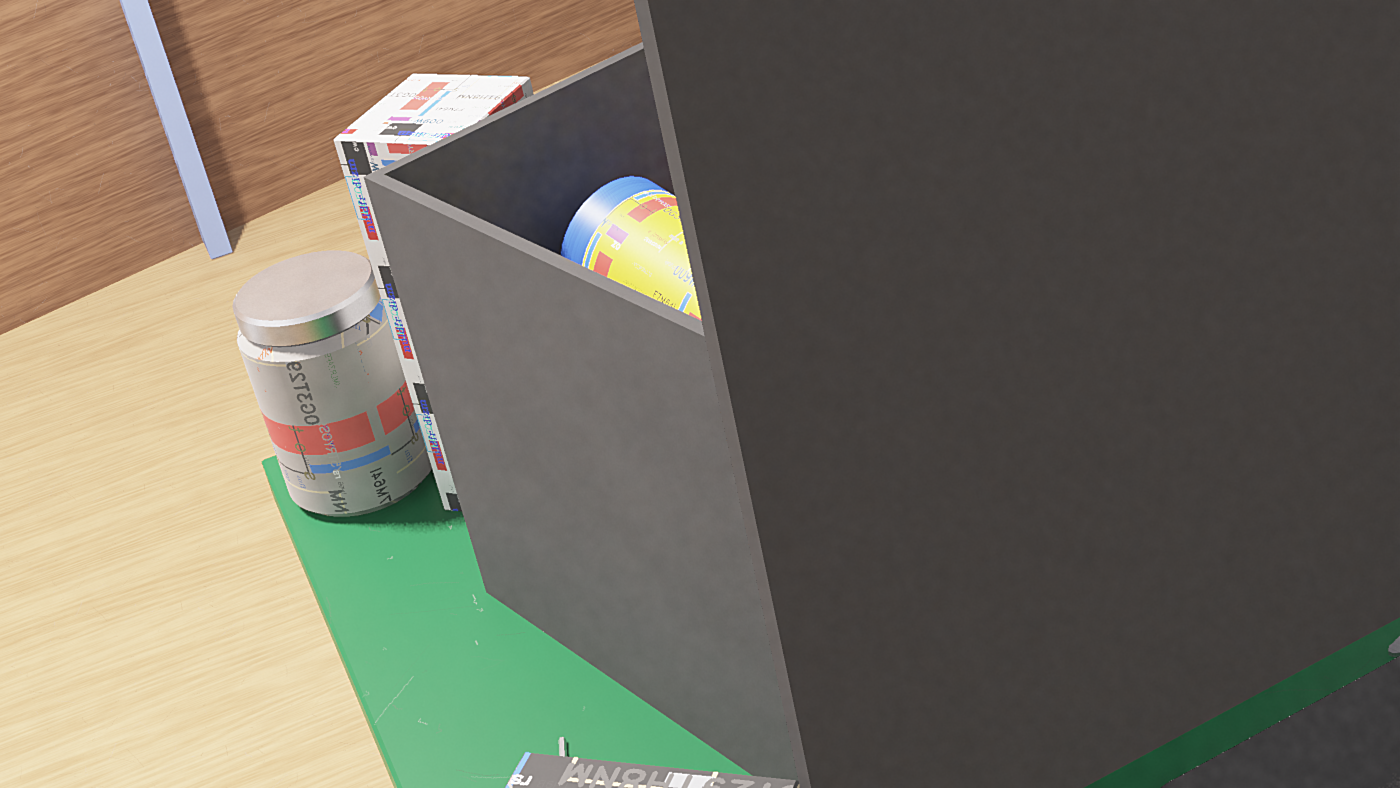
### which one closer to camera, the jar at (330,383) or the surface at (831,734)?
a) the jar at (330,383)
b) the surface at (831,734)
b

### Quick one: the surface at (771,399) nearer the lens than the surface at (343,279)?
a) Yes
b) No
a

### Would you say the surface at (325,440) or the surface at (563,359) is farther from the camera?
a) the surface at (563,359)
b) the surface at (325,440)
b

